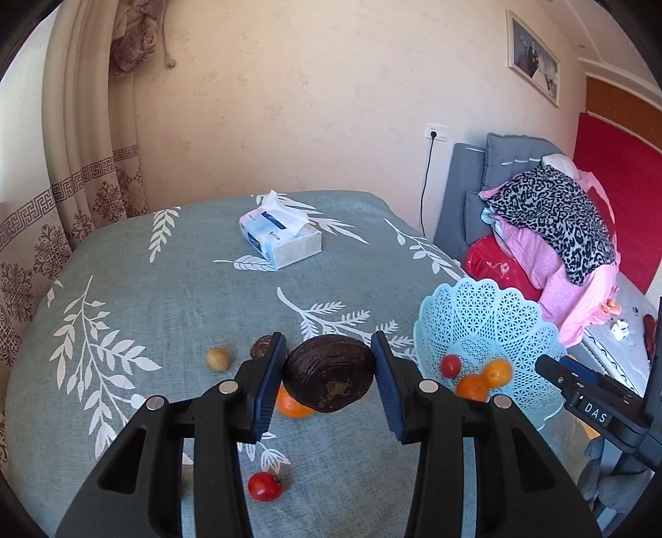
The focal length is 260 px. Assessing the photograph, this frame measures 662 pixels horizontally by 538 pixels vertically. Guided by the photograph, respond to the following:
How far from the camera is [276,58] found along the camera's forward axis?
2.535 feet

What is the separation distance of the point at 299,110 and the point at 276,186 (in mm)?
375

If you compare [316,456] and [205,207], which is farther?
[205,207]

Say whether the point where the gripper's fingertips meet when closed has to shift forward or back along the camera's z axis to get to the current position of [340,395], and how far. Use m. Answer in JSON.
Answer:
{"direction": "back", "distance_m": 0.028}

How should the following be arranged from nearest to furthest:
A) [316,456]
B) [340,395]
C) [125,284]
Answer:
[340,395] → [316,456] → [125,284]

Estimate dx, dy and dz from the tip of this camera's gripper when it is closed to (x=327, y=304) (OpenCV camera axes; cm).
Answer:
(-0.1, 0.7, 21.1)

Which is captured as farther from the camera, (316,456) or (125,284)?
(125,284)

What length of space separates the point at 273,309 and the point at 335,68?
1122 millimetres

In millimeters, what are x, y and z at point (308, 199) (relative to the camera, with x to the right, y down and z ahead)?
(-46, -171, 570)

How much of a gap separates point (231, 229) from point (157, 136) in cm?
79.5

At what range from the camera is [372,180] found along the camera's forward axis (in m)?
1.28

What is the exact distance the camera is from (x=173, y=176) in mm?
913

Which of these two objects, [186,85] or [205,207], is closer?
[205,207]

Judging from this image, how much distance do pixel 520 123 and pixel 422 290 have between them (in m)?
2.08

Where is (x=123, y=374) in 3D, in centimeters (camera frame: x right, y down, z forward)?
(-24.4, 12.1, 21.3)

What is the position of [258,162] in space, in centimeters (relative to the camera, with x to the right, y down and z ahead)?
(-31.2, -49.5, 103.3)

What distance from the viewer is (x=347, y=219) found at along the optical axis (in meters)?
0.54

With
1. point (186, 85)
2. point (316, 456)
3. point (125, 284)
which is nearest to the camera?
point (316, 456)

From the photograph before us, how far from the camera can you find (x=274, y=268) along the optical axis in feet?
1.29

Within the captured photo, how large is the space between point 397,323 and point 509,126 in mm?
1997

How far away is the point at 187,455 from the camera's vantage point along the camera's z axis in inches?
6.50

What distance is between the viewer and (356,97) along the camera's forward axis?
991mm

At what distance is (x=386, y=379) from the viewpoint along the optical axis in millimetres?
85

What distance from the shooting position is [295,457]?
184 mm

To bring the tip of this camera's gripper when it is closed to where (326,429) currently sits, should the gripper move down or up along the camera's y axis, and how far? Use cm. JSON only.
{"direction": "down", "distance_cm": 11.3}

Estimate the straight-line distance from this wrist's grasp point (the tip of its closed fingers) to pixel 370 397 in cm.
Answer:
14.9

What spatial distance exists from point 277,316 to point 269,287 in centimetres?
5.4
